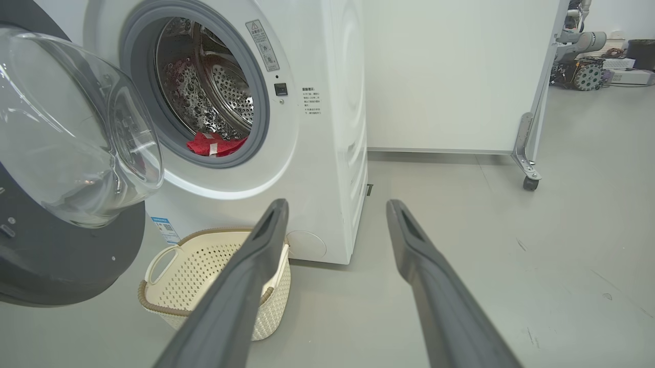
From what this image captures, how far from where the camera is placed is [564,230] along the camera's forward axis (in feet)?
2.28

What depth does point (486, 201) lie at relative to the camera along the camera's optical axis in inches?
33.04

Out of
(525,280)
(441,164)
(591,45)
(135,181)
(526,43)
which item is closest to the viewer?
(135,181)

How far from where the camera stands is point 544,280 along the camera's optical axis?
22.51 inches

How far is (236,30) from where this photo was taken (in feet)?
1.33

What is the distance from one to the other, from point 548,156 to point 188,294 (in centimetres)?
142.0

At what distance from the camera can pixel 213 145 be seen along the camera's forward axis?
22.95 inches

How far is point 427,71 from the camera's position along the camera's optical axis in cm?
86.3

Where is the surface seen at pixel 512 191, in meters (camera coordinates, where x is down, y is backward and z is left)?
(-0.044, -0.866, -0.646)

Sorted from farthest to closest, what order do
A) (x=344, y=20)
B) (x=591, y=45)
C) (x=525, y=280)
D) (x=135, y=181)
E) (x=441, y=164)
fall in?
1. (x=591, y=45)
2. (x=441, y=164)
3. (x=525, y=280)
4. (x=344, y=20)
5. (x=135, y=181)

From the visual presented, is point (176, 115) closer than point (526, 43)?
Yes

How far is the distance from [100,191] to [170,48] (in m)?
0.43

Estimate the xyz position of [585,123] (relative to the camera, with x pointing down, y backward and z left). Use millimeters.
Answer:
(-442, -1313, -1414)

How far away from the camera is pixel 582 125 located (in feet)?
4.21

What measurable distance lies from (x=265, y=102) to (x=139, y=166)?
0.23 metres

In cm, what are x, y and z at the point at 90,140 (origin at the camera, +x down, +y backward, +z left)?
(-8.6, -32.8, 32.0)

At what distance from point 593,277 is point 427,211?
42.5 centimetres

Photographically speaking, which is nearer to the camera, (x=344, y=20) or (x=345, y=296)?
(x=344, y=20)

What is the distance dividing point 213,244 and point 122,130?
1.107ft

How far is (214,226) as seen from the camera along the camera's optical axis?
26.10 inches

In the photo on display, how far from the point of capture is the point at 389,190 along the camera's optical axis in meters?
0.95

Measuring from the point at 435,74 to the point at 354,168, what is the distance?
515 mm

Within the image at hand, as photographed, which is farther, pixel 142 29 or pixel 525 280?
pixel 525 280
